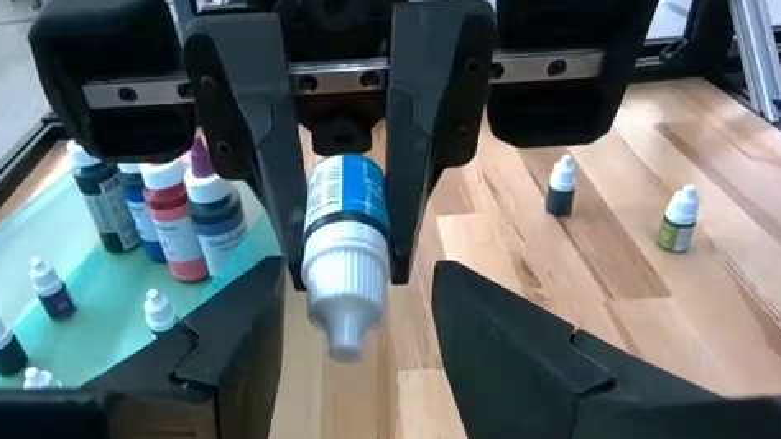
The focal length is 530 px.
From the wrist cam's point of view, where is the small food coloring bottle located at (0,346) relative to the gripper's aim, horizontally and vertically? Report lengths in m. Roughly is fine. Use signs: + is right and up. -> (-0.21, -0.14)
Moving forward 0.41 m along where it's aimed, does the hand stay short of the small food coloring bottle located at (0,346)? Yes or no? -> no
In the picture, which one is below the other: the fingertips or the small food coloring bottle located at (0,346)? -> the small food coloring bottle located at (0,346)
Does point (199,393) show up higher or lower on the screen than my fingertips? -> lower
